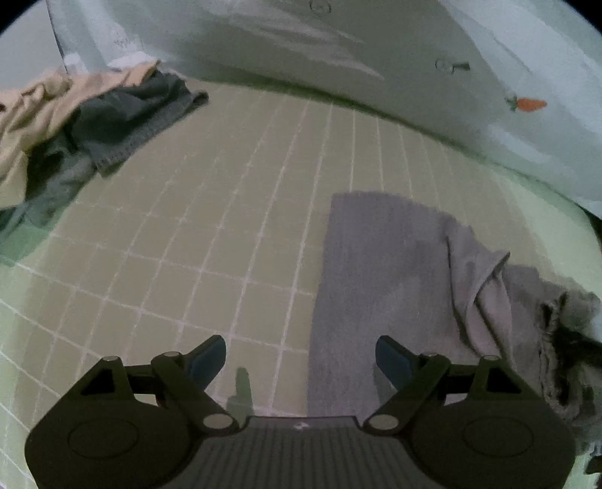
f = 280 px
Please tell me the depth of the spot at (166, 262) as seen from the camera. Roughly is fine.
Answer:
0.22 m
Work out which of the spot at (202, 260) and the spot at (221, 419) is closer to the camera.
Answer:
The spot at (221, 419)
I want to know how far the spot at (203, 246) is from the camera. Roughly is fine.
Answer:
0.23 m
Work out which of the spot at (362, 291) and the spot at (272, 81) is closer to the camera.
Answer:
The spot at (362, 291)
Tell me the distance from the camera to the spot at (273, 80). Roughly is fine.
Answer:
0.39 m
